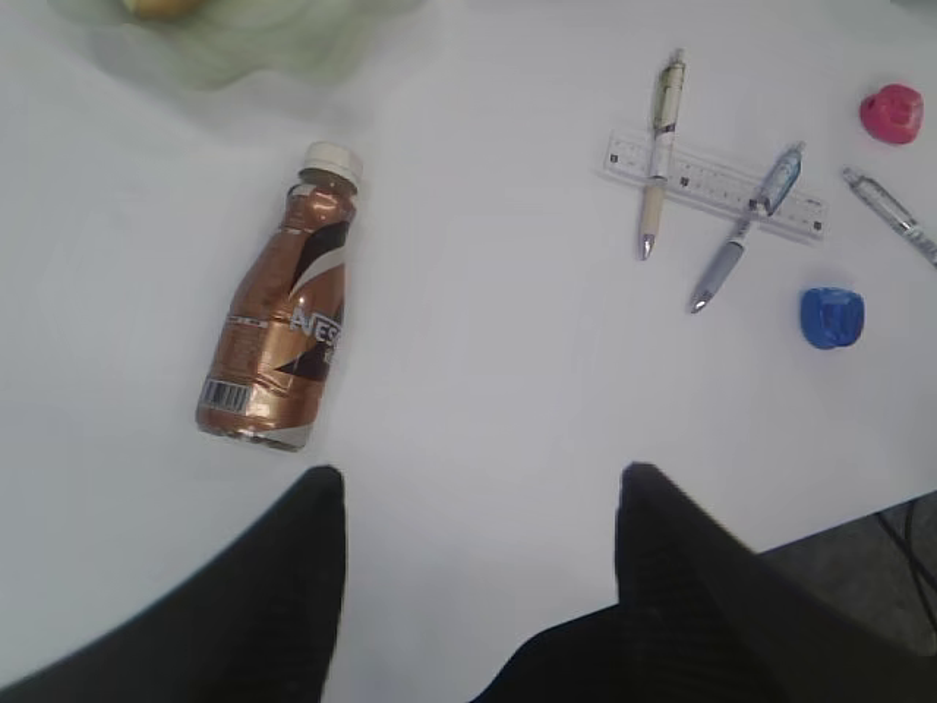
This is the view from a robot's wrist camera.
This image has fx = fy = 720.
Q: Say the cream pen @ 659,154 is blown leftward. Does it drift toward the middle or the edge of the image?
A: the middle
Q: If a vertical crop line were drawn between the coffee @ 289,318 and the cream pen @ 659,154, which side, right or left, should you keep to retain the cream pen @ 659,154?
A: right
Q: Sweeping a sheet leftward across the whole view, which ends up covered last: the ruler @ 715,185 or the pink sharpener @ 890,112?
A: the ruler
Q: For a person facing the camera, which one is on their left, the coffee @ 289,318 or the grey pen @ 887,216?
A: the grey pen
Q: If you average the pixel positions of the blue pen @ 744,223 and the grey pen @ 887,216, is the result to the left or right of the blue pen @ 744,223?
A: right
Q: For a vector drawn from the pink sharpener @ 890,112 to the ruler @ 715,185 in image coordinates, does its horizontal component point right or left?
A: left
